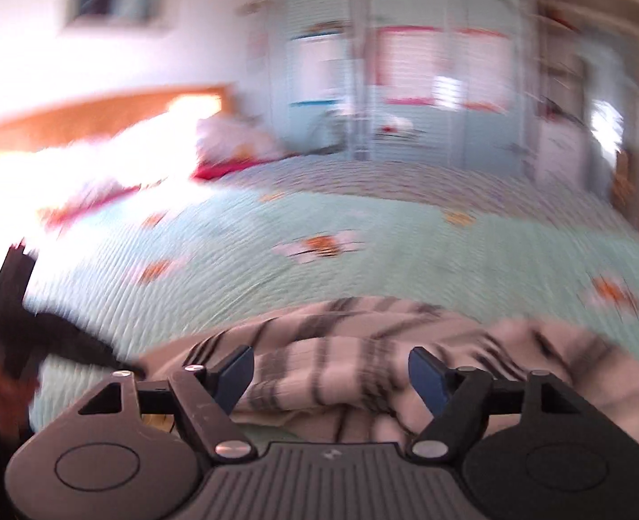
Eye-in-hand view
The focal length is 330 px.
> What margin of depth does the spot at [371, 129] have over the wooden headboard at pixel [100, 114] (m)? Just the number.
1.19
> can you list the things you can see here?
there's a bed with a pale green floral cover, pillows, a wooden headboard, a crumpled striped cloth, papers hung up at the back, and black gripper parts in front.
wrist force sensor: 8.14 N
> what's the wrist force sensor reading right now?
it reads 8.14 N
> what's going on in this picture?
a black gripper is held over a bed where a crumpled tan and dark striped cloth lies on a light green cover, with bright light washing out the left side.
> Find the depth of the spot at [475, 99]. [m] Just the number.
2.01
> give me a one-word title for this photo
bedroom
